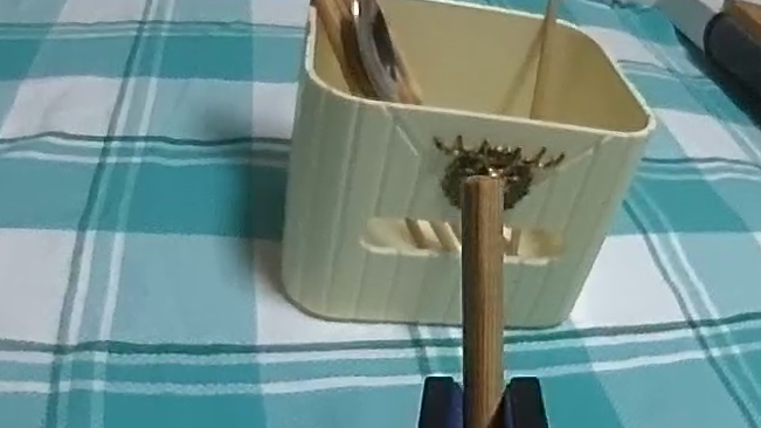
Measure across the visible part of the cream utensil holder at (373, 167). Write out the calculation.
Physical span ≈ 15.2 cm
Edges: (292, 147), (627, 186)
Span in pixels = √((627 - 292)² + (186 - 147)²) = 337 px
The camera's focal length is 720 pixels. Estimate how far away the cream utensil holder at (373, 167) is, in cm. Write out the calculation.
Depth = focal length · physical span / span in pixels = 720 · 15.2 / 337 = 32.5 cm
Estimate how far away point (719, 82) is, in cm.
75.6
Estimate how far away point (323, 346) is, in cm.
33.5
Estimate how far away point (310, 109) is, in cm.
29.2
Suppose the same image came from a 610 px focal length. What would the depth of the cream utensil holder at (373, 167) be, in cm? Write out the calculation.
Depth = focal length · physical span / span in pixels = 610 · 15.2 / 337 = 27.5 cm
